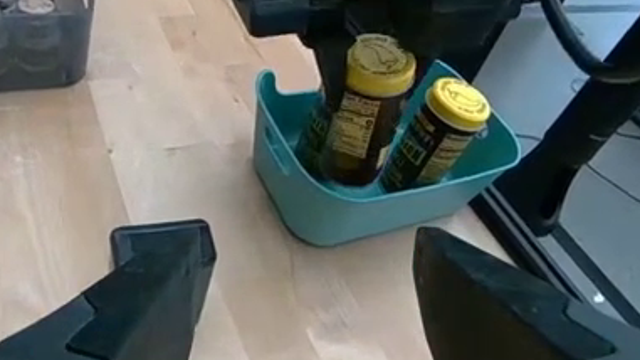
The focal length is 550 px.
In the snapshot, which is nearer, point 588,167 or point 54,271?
point 54,271

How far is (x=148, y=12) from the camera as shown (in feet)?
1.896

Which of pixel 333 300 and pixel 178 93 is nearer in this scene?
pixel 333 300

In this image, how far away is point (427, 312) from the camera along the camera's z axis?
0.102m

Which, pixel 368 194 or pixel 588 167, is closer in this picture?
pixel 368 194

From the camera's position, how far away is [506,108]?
230.2 cm

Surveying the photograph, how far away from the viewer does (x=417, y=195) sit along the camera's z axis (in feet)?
1.347

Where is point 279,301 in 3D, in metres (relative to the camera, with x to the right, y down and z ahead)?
(-0.030, 0.087, 0.393)

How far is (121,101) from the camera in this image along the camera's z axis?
18.73 inches

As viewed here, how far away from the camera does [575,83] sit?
2614mm

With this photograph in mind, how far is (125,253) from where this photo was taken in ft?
0.948

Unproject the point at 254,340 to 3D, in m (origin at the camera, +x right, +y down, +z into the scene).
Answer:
(-0.045, 0.108, 0.368)

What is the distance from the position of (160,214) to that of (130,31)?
242mm

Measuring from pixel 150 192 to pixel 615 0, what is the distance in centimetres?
357.4

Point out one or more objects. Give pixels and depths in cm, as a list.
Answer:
- lid [373,68]: 35.2 cm

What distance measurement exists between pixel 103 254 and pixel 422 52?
0.253m

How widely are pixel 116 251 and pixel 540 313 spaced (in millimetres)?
259

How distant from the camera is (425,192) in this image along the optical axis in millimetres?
410
